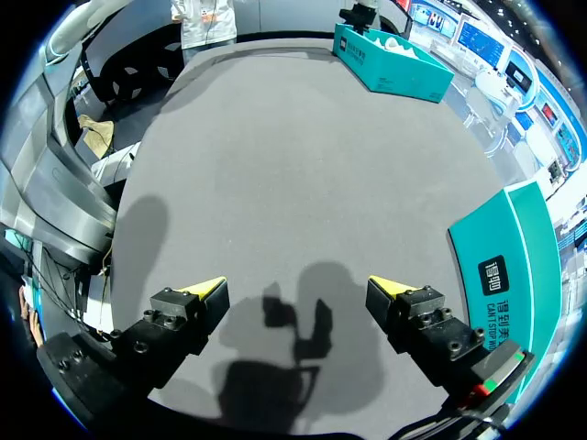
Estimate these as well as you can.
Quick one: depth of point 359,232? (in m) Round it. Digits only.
0.27
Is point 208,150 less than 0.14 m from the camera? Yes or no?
No.
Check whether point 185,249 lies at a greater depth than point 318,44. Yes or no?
No.
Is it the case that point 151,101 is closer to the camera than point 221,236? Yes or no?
No.
